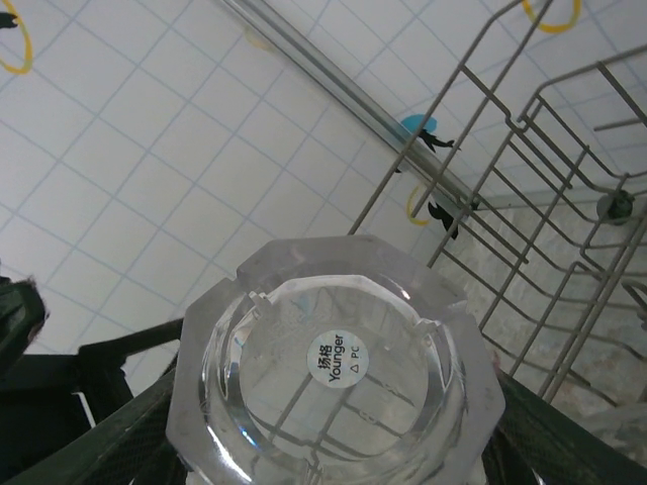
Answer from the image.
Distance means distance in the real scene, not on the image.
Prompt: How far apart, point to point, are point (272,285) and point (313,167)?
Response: About 53.7 cm.

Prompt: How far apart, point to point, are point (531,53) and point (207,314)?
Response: About 42.7 cm.

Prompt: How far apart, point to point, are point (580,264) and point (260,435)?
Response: About 43.3 cm.

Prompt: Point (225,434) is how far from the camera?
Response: 7.7 cm or so.

